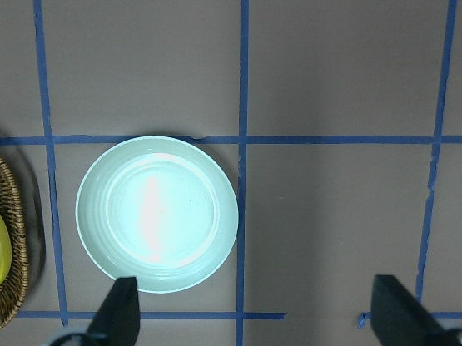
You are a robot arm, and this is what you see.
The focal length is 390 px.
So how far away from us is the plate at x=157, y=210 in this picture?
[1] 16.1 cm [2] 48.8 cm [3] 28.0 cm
[2] 48.8 cm

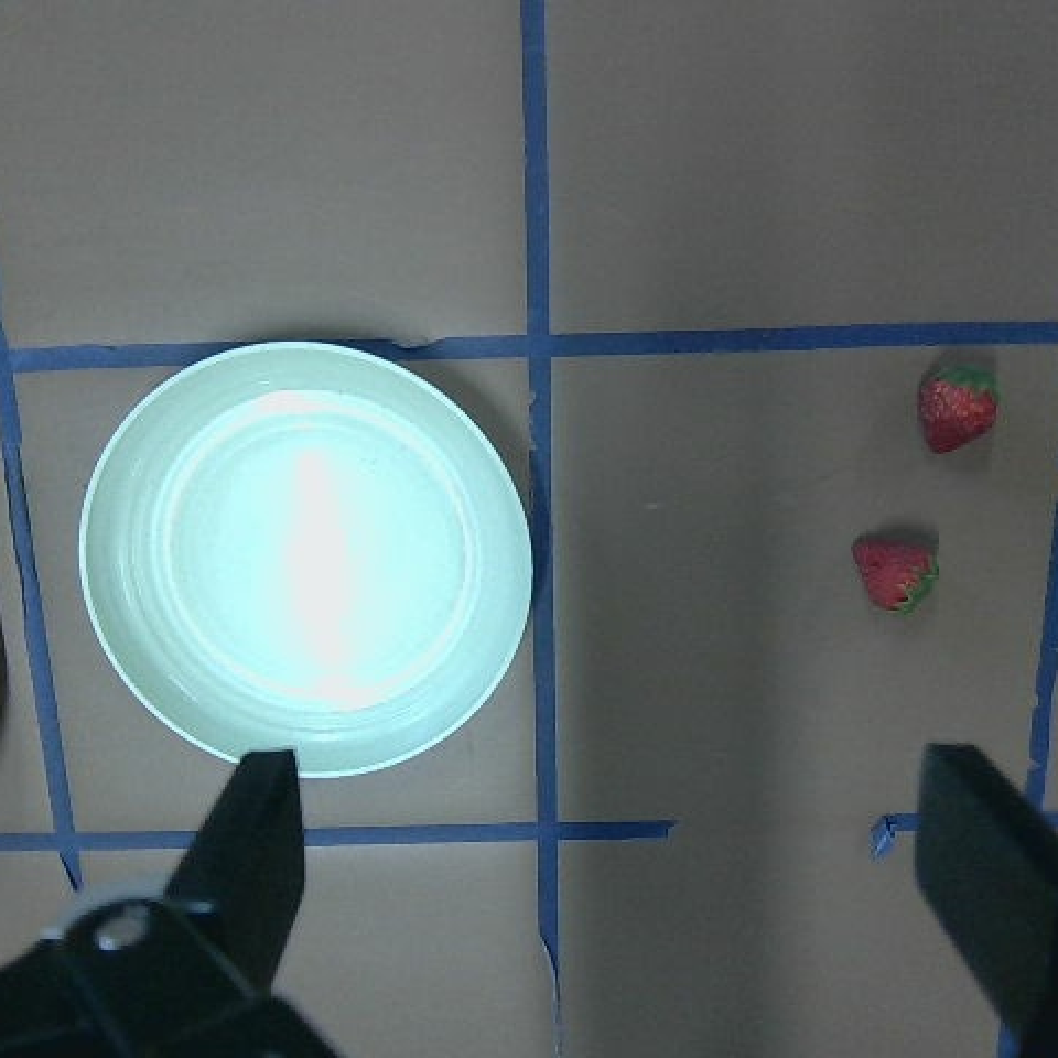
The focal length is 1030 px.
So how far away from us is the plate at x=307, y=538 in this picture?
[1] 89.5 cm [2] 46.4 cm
[2] 46.4 cm

